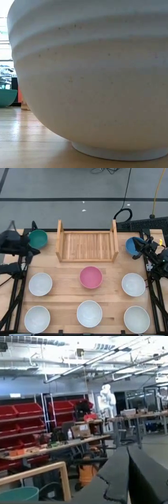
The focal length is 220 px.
From where the camera is, is the spot at pixel <107, 347> the more distant one compared to the spot at pixel <7, 405>? Yes or no? -> yes
what is distance of the spot at pixel <43, 383> to the camera -> The spot at pixel <43, 383> sits about 5.10m away.
For this photo, is the spot at pixel <24, 400> or the spot at pixel <122, 357> closer to the camera? -> Closer: the spot at pixel <24, 400>
Compute the depth of the spot at pixel <40, 401> in camera coordinates. -> It's about 4.58m away.
What depth would a depth sensor at the camera report for the spot at pixel <133, 361>? -> Roughly 5.13m.
